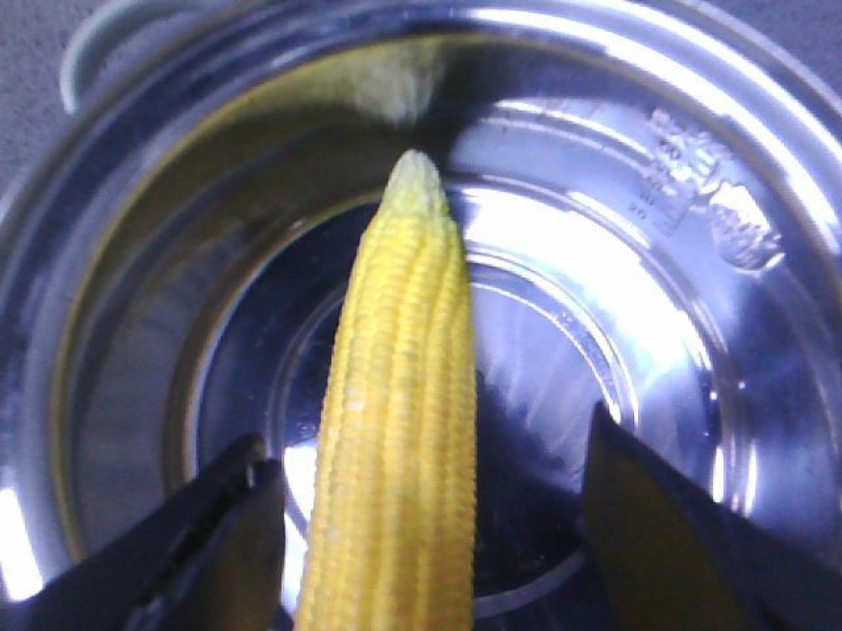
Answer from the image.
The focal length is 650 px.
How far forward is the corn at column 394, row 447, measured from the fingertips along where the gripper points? approximately 3.7 centimeters
